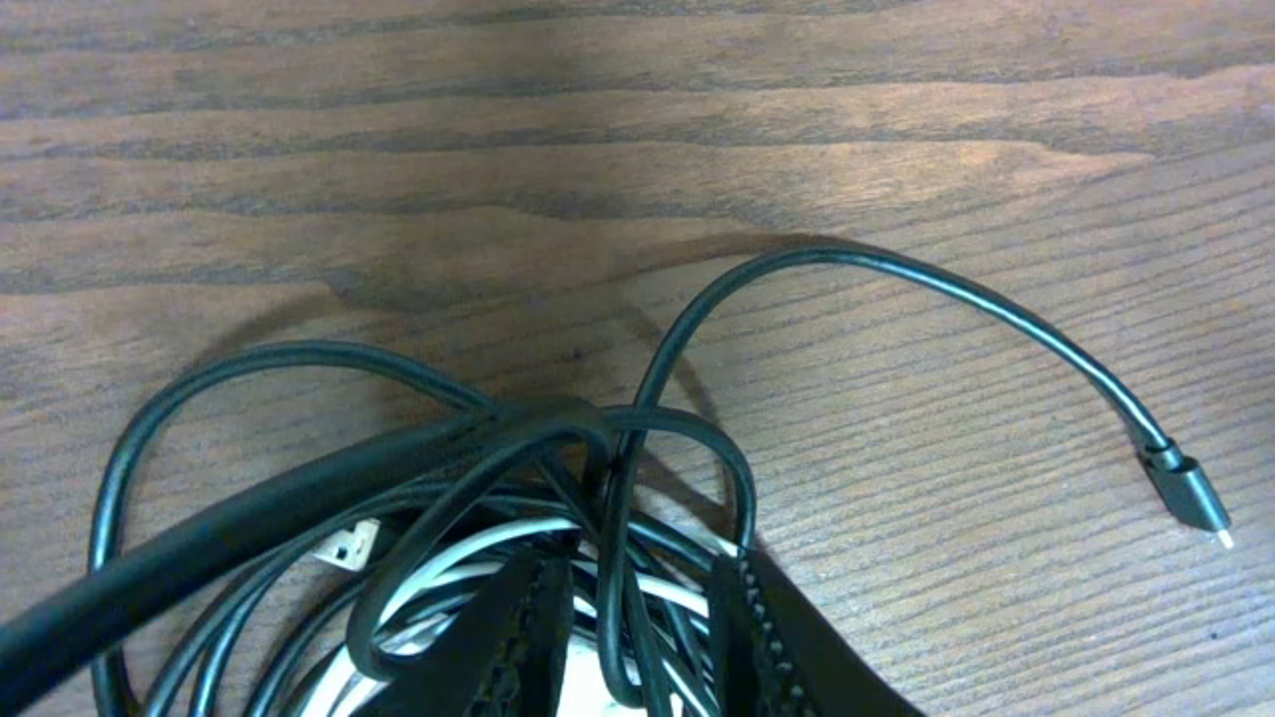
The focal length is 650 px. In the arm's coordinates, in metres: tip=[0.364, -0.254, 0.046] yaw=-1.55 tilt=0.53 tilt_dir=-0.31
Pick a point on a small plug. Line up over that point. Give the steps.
Small plug: pixel (1176, 471)
Where the gripper would land: (602, 529)
Offset right in the picture: about 0.155 m
Offset up in the picture: about 0.008 m
Picture right, in the arm's axes = (cos(yaw), sin(yaw)) = (cos(-1.55), sin(-1.55)) = (0.021, -1.000)
Picture up, in the arm's axes = (-sin(yaw), cos(yaw)) = (1.000, 0.021)
Move = offset right * picture right + offset up * picture up = 0.155 * (0.021, -1.000) + 0.008 * (1.000, 0.021) = (0.011, -0.155) m
New position = tip + move = (0.364, -0.254) + (0.011, -0.155) = (0.375, -0.409) m
Length of the move = sqrt(0.011^2 + (-0.155)^2) = 0.155 m
Lined up before the move (within 0.02 m)? 0.155 >= 0.02, so no
